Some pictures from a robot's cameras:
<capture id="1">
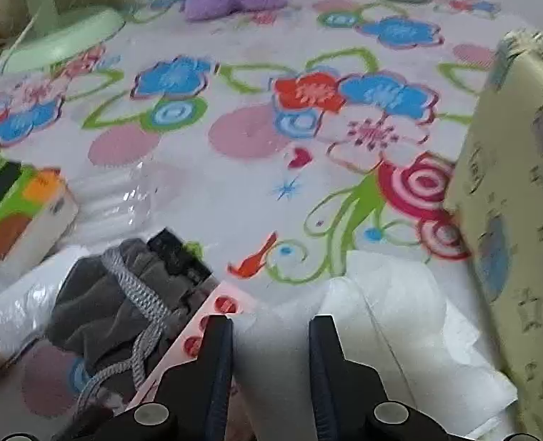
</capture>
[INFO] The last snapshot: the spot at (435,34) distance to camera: 37.5 centimeters
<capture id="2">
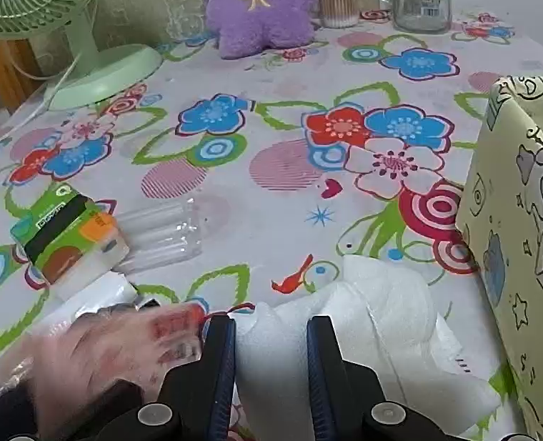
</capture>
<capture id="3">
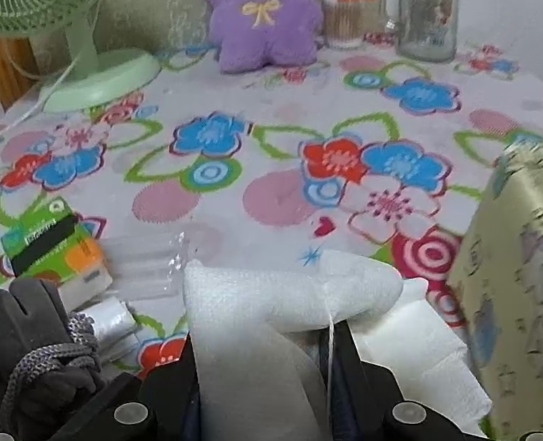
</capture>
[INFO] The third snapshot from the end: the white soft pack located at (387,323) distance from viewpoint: 13.0 centimeters
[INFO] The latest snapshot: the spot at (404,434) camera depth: 7.1 centimeters
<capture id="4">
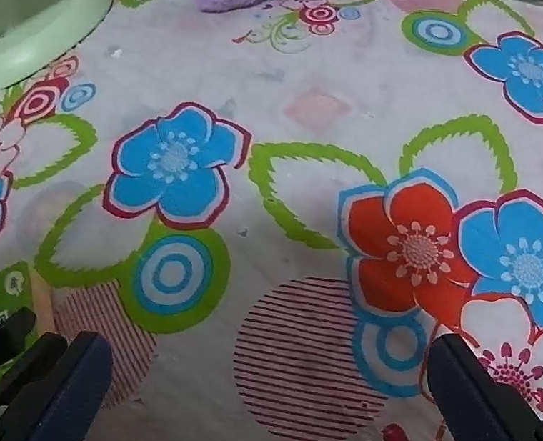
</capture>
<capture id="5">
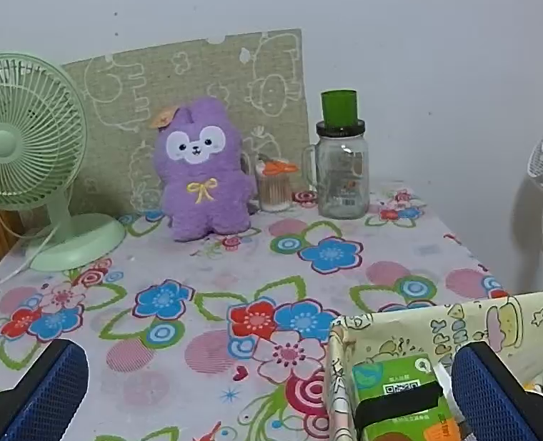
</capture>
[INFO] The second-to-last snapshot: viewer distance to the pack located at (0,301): 15.1 centimeters
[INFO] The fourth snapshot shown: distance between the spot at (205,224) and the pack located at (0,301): 9.5 centimeters
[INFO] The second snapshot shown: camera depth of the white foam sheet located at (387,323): 13.2 centimeters
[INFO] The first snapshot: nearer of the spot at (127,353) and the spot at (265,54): the spot at (127,353)
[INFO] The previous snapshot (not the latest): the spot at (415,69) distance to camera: 23.5 centimeters
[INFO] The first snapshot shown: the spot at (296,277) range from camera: 18.8 centimeters
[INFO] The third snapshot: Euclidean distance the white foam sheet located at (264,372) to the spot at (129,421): 3.2 centimeters
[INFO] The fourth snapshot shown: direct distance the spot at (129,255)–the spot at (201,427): 8.2 centimeters
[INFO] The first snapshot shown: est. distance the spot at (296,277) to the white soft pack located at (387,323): 6.4 centimeters
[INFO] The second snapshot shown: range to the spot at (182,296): 23.4 centimeters
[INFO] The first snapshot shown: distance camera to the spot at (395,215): 20.9 centimeters
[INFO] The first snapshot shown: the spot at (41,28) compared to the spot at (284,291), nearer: the spot at (284,291)
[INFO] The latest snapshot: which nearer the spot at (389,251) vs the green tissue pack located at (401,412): the green tissue pack located at (401,412)
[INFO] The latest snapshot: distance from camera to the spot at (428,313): 28.1 centimeters
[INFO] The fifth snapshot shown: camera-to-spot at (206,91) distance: 69.7 centimeters
